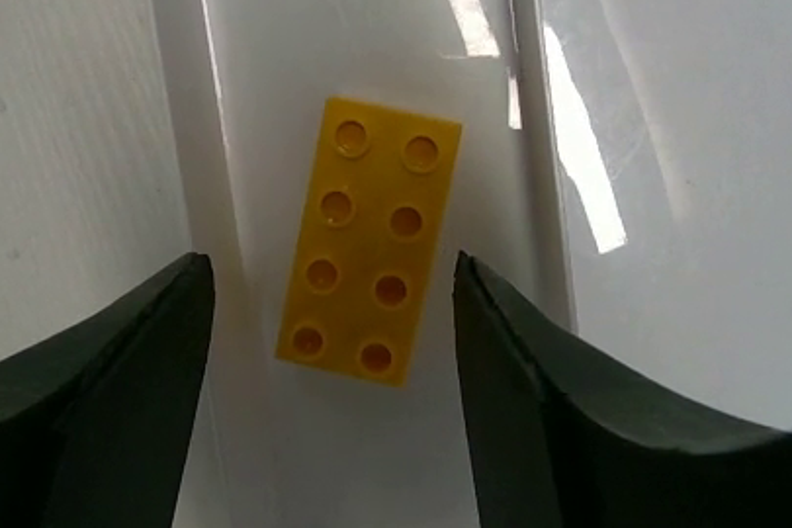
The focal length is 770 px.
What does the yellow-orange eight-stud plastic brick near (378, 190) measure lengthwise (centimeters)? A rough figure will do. 6
